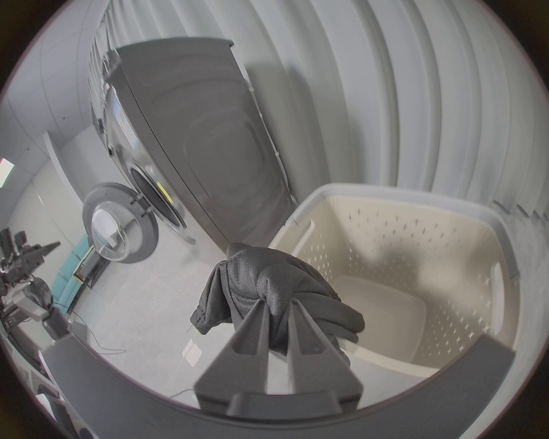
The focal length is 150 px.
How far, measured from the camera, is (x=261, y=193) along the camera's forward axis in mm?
499

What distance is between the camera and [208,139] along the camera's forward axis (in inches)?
12.56

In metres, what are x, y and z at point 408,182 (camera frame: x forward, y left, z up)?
(0.522, -0.608, 0.165)

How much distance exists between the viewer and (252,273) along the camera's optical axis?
9.1cm

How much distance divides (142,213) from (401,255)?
995 mm

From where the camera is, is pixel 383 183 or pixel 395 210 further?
pixel 383 183

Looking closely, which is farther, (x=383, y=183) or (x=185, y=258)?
(x=185, y=258)

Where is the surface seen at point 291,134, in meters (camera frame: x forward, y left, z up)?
(0.642, -0.077, 0.395)

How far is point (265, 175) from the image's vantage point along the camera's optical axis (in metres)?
0.511

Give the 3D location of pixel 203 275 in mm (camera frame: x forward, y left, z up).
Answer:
(752, 399, -322)

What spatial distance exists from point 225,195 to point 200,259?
2.088 ft

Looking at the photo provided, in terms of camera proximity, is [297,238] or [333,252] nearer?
[297,238]

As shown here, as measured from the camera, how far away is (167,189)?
287 millimetres

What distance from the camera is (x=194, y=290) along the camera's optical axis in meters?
0.692

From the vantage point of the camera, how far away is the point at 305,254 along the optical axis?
0.308 metres

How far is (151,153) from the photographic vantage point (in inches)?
8.89

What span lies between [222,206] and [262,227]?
178mm

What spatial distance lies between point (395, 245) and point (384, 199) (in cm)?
13.1

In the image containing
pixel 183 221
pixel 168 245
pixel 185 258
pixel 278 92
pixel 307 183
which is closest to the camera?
pixel 183 221

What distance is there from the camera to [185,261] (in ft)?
2.987

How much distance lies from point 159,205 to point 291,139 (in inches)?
27.44

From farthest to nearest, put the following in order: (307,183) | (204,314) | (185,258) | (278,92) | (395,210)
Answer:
1. (185,258)
2. (307,183)
3. (278,92)
4. (395,210)
5. (204,314)

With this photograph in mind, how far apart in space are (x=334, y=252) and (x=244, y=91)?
0.579 m
